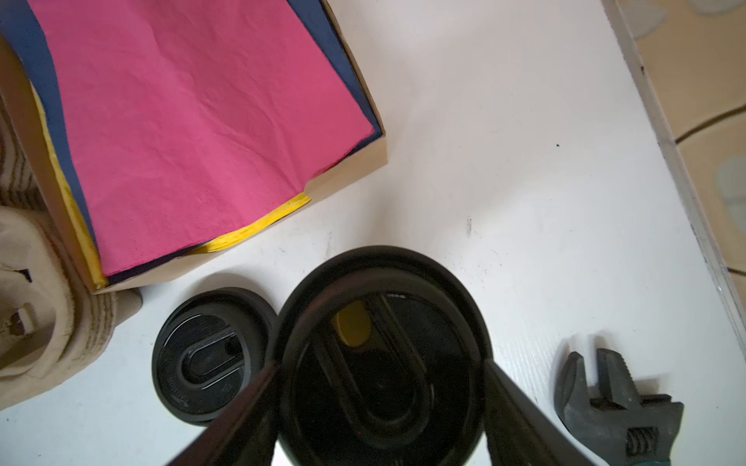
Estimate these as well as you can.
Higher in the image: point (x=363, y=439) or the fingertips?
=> the fingertips
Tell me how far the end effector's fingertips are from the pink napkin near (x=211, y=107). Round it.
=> 18 cm
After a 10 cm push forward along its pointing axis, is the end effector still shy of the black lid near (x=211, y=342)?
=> no
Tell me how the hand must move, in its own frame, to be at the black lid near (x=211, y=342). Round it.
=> left 12 cm, down 7 cm, forward 7 cm
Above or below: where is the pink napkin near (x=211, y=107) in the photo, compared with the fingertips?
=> above
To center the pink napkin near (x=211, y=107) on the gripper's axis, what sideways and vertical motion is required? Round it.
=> left 11 cm, up 8 cm
